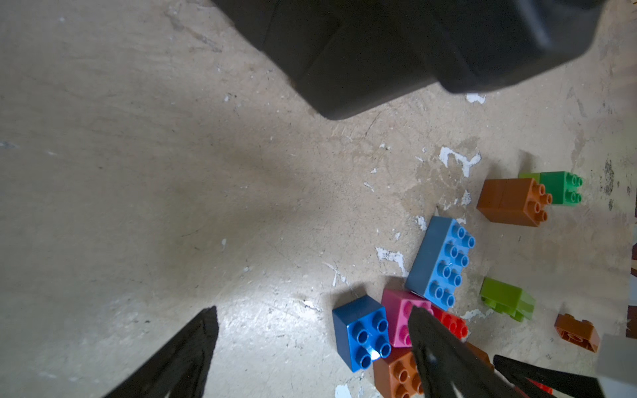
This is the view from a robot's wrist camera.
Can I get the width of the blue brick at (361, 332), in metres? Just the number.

0.035

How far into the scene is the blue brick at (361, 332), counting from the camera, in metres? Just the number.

0.142

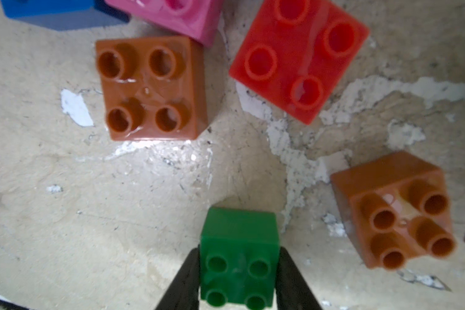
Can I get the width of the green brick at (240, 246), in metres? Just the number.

0.031

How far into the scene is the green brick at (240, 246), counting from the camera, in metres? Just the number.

0.082

